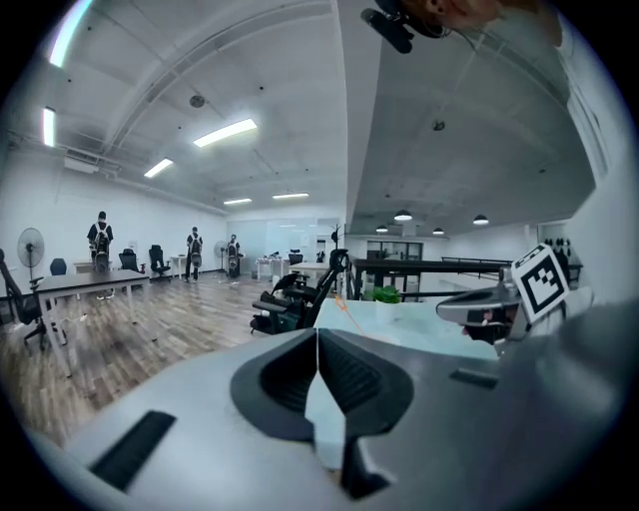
**Question:** Say the depth of the spot at pixel <358, 120>. Give it in meters. Answer in a sentence.
**Answer:** It's 0.99 m away.

**Question:** the depth at the stick located at <342, 304>? Give it in meters. Answer in a sentence.
**Answer:** The camera is 0.83 m from the stick located at <342, 304>.

**Question:** The spot at pixel <284, 153> vs the spot at pixel <338, 190>: is the first one nearer the camera? (Y/N)
**Answer:** Y

**Question:** How far from the camera would you say the spot at pixel <354, 181> is? Give it in meters. Tell me briefly.
**Answer:** 2.16 m, roughly.

**Question:** Distance between the stick located at <342, 304> and the spot at pixel <338, 190> please
Give it in meters. Tell me briefly.
**Answer:** approx 5.24 m

**Question:** The spot at pixel <219, 142> vs the spot at pixel <185, 226>: is the first one farther from the camera? (Y/N)
**Answer:** N

**Question:** is the camera less than 2.2 m away from the spot at pixel <356, 141>
(Y/N)
**Answer:** Y

**Question:** So how far is the spot at pixel <284, 153> from the spot at pixel <354, 181>? Give it in meters. Tell me briefly.
**Answer:** Estimated: 2.53 m.

